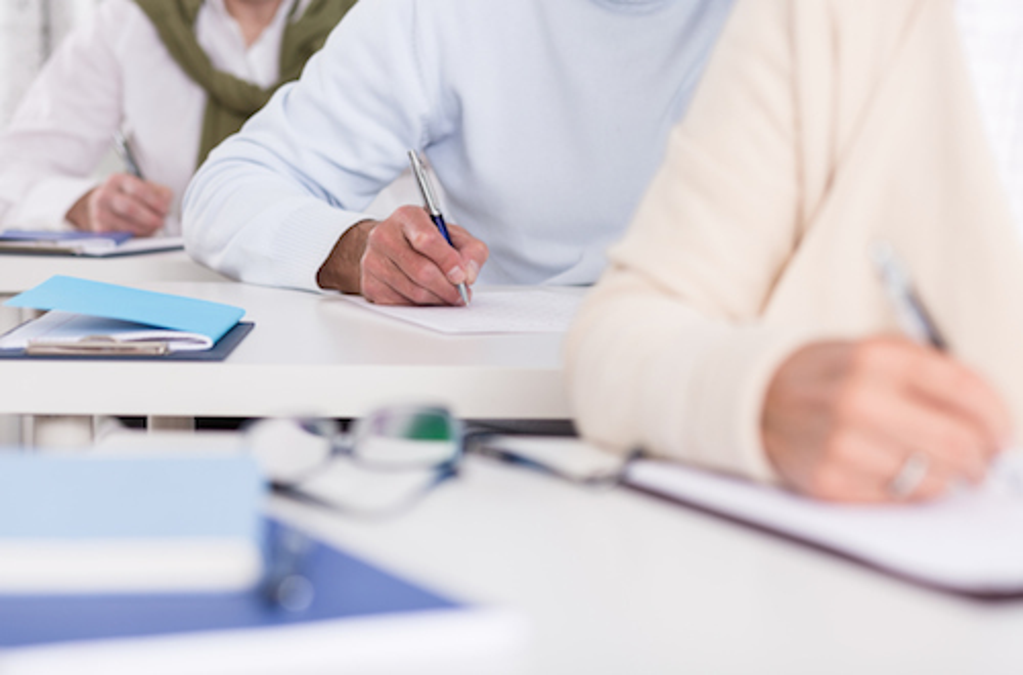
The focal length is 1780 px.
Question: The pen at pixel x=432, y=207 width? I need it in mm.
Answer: 9 mm.

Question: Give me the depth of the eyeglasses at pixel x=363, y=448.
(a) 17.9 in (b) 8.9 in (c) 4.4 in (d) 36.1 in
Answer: (d)

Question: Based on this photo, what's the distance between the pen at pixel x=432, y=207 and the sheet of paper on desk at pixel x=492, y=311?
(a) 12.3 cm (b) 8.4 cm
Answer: (a)

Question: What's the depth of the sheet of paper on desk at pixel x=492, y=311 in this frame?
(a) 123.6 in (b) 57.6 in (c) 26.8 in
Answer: (b)

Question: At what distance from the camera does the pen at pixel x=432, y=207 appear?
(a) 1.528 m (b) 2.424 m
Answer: (a)

